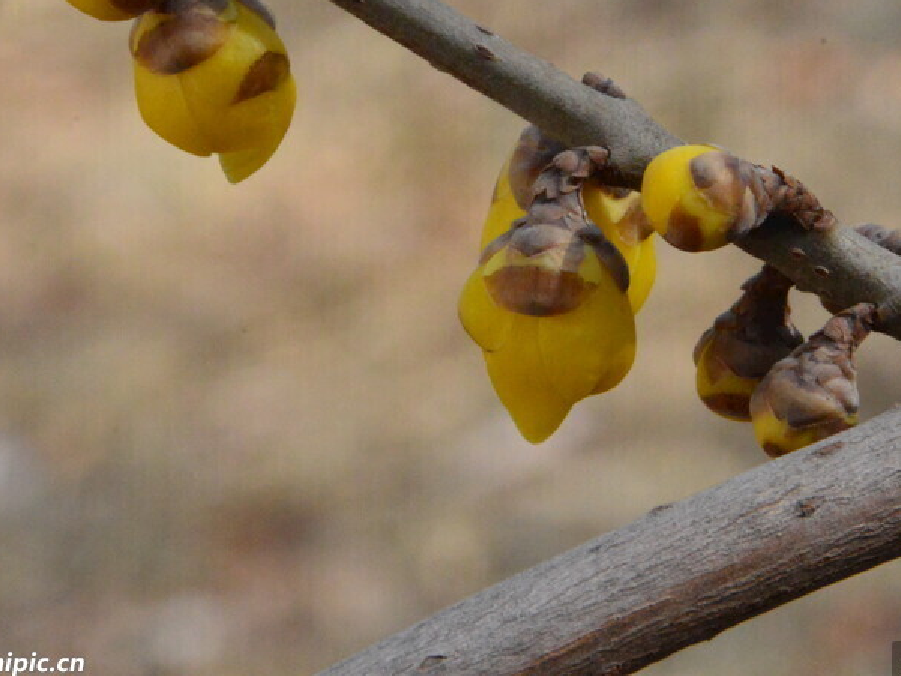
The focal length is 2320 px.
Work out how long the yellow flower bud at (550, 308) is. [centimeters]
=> It measures roughly 1.7 centimeters.
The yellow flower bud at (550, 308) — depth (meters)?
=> Somewhere near 0.132 meters.
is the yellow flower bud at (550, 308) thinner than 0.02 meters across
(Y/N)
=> Y
